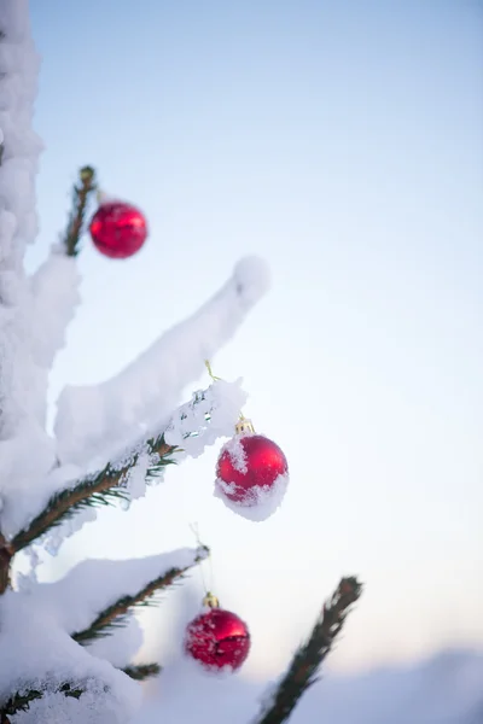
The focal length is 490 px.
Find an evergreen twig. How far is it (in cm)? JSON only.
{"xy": [91, 492], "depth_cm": 40.4}
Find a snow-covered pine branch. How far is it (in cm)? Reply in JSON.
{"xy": [118, 472], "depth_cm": 38.7}
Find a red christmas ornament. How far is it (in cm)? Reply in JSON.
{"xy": [251, 473], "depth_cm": 37.7}
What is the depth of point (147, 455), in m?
0.380
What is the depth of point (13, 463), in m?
0.459
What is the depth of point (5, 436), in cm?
47.8
